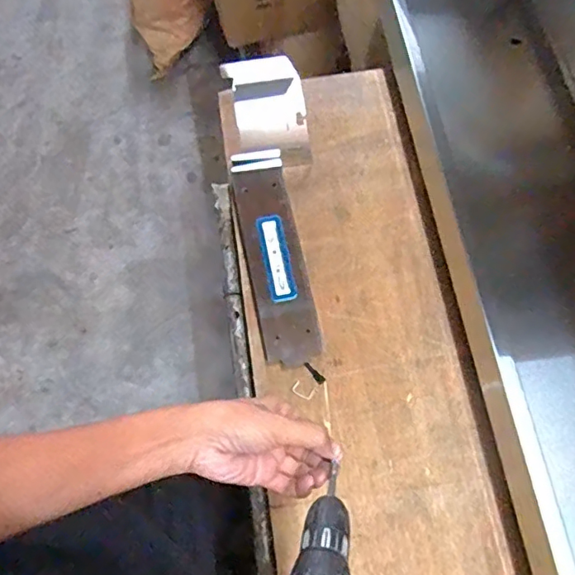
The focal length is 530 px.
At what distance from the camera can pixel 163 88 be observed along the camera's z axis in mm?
1702

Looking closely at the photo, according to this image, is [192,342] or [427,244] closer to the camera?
[427,244]

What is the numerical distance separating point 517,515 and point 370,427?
0.611 feet

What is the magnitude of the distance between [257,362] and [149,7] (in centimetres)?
130.9

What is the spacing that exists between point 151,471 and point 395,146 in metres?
0.550

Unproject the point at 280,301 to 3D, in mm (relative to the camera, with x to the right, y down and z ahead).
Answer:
(-9, 18, 664)

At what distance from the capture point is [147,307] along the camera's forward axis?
1481mm

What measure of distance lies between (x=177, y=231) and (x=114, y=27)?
81.8 cm

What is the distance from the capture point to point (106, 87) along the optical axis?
1734 mm

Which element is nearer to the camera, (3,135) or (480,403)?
(480,403)

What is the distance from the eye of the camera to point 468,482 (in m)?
0.610

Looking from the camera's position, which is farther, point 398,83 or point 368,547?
point 398,83

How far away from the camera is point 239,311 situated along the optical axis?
71.3 centimetres

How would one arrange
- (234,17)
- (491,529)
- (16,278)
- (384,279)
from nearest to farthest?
(491,529), (384,279), (234,17), (16,278)

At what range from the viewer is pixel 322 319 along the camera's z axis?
67.4 cm

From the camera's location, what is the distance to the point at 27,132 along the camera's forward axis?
1655 mm

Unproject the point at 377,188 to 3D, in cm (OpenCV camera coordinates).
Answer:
(12.7, -13.8, 73.9)

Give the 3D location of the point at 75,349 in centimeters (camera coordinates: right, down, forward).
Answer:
(-57.7, 17.0, 143.5)

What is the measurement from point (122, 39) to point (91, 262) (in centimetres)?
80.1

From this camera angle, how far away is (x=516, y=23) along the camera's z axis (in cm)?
87.6

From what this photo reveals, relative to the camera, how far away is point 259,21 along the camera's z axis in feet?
4.491

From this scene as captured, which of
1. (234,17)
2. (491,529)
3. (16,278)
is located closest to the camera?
(491,529)

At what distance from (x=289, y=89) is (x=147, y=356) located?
89.3 centimetres
